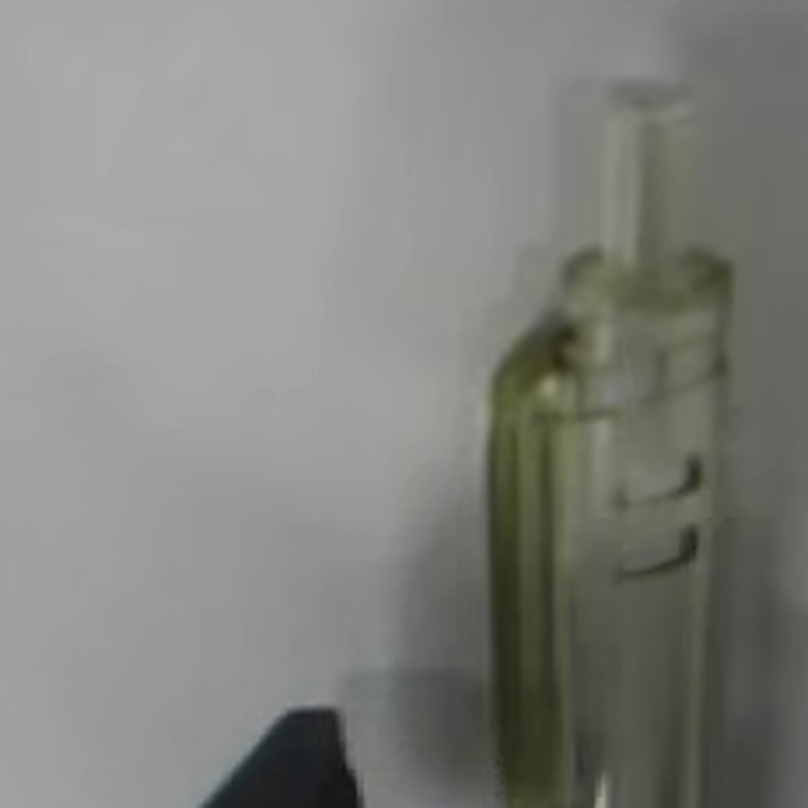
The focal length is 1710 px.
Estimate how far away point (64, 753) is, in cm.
13.2
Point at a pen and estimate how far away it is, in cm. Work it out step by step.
Pixel: (624, 778)
Edge pixels: (491, 686), (707, 697)
Apparent span = √((707 − 491)² + (697 − 686)²) = 216 px
Actual span ≈ 1.5 cm
Depth = focal length × actual span / apparent span = 1710 × 1.5 / 216 = 11.9 cm
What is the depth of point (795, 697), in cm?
12.6
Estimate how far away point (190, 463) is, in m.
0.121
